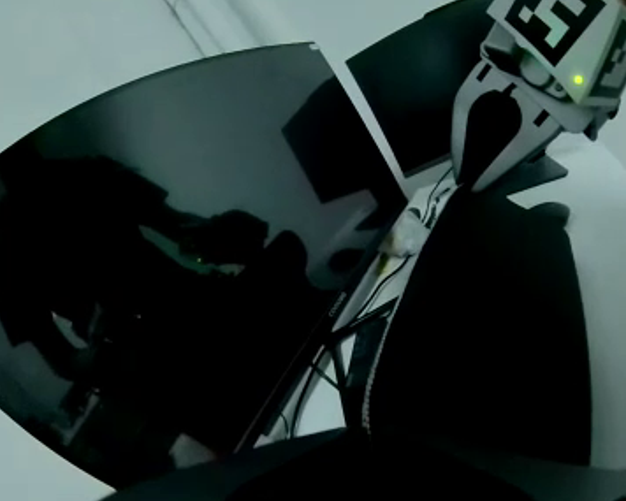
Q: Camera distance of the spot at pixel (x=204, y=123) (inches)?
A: 11.5 in.
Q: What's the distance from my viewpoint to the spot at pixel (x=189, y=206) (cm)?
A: 26.4 cm.
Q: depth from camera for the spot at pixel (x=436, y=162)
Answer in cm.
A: 61.1 cm.
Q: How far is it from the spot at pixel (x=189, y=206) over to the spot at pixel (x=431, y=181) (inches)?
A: 31.9 in.
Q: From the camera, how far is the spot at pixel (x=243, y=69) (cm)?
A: 33.9 cm.
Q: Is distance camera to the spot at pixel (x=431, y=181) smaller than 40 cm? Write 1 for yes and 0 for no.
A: 0
